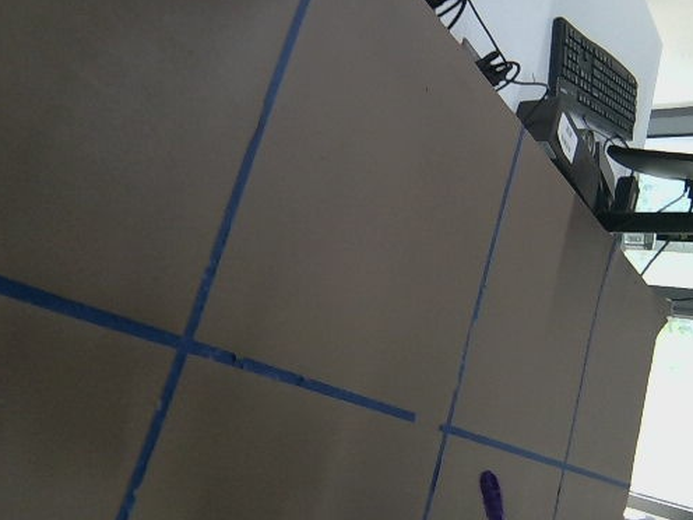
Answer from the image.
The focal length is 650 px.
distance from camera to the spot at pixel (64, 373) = 392 mm
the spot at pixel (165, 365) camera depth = 448 mm
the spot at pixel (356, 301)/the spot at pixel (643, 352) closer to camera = The spot at pixel (356, 301)
